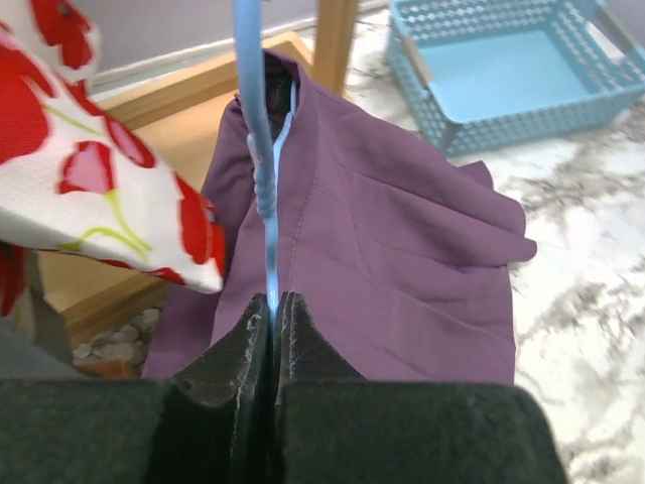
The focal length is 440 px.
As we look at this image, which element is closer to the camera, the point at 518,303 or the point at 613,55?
the point at 518,303

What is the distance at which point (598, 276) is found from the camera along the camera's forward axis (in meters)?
0.517

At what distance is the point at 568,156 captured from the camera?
1.942 ft

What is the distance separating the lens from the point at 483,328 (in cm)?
44.0

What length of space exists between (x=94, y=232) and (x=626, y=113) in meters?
0.727

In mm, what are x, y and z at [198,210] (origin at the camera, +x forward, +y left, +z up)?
(214, 62, 16)

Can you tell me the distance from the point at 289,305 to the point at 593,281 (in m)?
0.505

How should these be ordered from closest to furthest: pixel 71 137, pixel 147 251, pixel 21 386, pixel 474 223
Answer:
1. pixel 21 386
2. pixel 71 137
3. pixel 147 251
4. pixel 474 223

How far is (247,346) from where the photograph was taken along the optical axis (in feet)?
0.308

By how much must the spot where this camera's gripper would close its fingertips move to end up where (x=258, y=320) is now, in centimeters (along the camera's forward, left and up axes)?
(-3.6, 0.2, 0.0)

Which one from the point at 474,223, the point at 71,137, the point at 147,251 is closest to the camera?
the point at 71,137

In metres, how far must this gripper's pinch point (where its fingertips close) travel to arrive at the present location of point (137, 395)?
0.117

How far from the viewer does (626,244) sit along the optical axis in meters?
0.541

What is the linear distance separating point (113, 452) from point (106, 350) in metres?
0.452

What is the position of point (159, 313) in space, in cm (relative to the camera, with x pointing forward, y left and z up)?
(44.6, 17.0, -7.4)

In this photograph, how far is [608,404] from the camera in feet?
1.490

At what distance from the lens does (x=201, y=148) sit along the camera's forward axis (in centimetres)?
53.3

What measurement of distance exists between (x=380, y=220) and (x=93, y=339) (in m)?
0.310

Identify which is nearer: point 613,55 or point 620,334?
point 620,334

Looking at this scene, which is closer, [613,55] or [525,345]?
[525,345]

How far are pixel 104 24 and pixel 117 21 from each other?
0.053 feet

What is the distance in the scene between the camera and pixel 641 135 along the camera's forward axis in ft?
2.041

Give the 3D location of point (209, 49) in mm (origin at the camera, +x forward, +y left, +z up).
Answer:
(626, 165, 279)

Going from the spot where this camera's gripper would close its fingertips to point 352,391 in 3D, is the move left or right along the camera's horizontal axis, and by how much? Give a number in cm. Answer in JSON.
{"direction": "right", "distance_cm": 1.7}

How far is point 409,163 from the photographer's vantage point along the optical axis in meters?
0.420

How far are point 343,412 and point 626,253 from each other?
61.9 centimetres

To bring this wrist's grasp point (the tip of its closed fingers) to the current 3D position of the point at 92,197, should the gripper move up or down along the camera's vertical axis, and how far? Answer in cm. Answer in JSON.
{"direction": "up", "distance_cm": 3.8}
